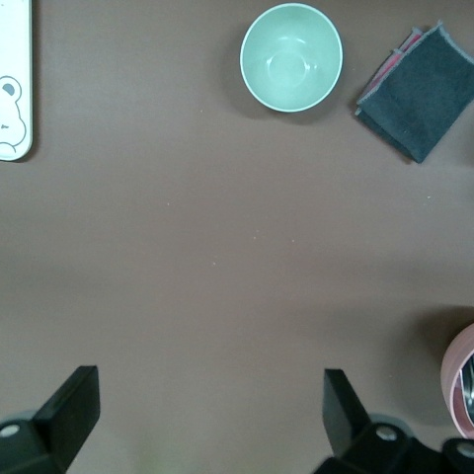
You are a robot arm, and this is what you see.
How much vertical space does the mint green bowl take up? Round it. 2 in
